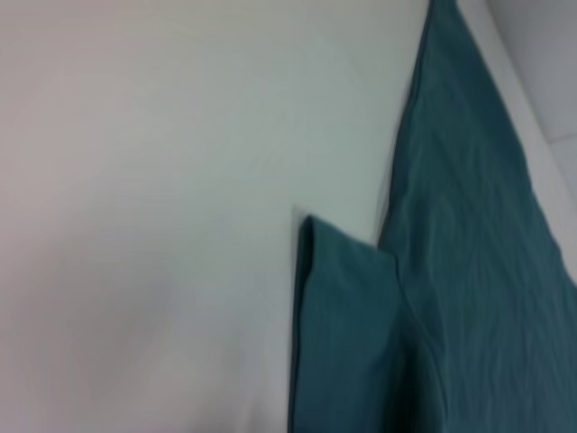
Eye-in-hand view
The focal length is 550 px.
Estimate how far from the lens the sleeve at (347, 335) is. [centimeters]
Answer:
26.3 centimetres
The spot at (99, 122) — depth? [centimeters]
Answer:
17.5 centimetres
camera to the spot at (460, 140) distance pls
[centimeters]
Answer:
51.2 centimetres
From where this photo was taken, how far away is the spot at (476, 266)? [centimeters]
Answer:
45.8 centimetres
